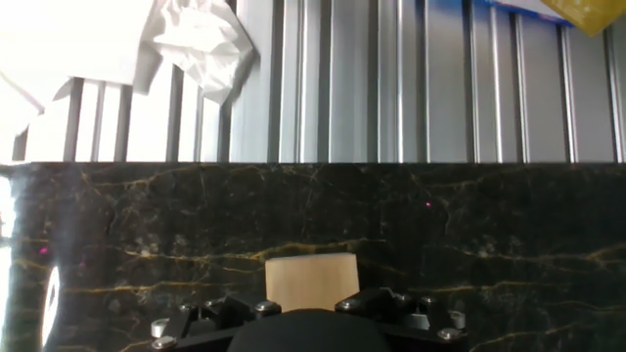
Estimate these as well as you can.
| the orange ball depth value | no orange ball in this image |
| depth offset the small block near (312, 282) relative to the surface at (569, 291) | -5.7 centimeters |
